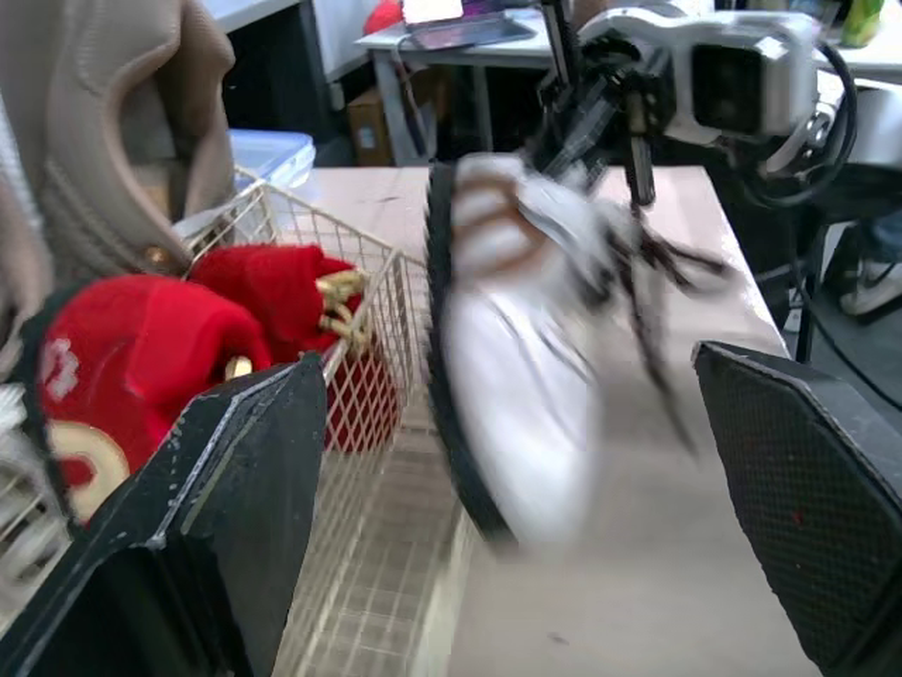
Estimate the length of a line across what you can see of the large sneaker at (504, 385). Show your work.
Actual span ≈ 12.3 cm
Edge pixels: (480, 531), (539, 175)
Span in pixels = √((539 − 480)² + (531 − 175)²) = 361 px
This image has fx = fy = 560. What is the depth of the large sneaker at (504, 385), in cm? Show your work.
Depth = focal length × actual span / span in pixels = 560 × 12.3 / 361 = 19.1 cm
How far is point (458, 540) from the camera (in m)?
0.321
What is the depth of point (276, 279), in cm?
22.2
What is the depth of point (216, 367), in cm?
17.7
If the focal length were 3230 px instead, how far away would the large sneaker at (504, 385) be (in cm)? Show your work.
Depth = focal length × actual span / span in pixels = 3230 × 12.3 / 361 = 110.1 cm
